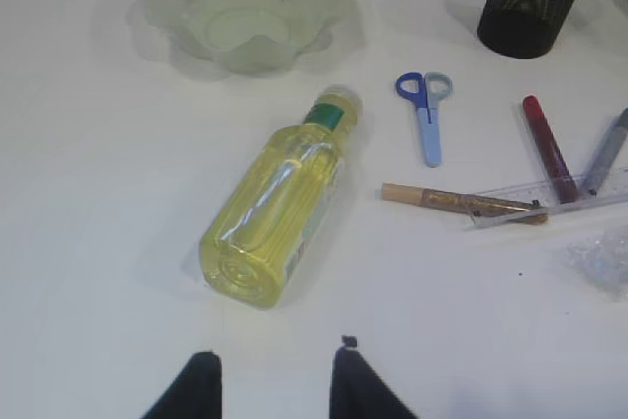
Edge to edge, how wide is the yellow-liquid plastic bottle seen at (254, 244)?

64 millimeters.

